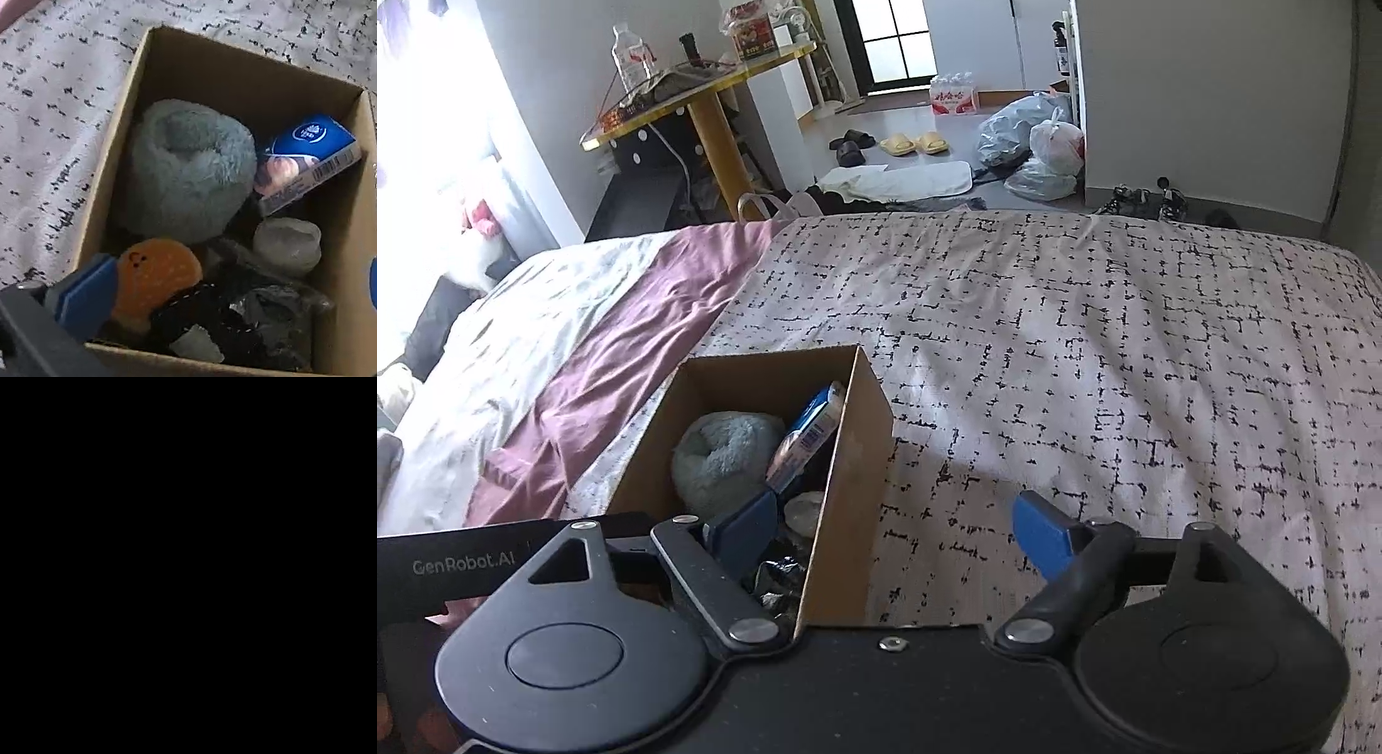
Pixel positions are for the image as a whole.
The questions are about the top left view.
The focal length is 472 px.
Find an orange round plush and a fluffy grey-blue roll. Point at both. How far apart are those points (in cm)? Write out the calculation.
Orange round plush: pixel (158, 280), depth ≈ 23.9 cm
Fluffy grey-blue roll: pixel (189, 164), depth ≈ 25.3 cm
Difference in the image plane ≈ 6.4 cm
Depth difference = 25.3 − 23.9 = 1.4 cm
Straight-line distance = √(difference in the image plane² + depth difference²) = √(6.4² + 1.4²) = 6.6 cm
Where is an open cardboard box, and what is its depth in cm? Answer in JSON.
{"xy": [354, 233], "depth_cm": 26.9}
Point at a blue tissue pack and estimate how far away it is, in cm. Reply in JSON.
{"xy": [306, 154], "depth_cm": 28.0}
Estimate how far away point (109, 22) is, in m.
0.411
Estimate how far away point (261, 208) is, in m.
0.275
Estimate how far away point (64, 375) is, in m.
0.064
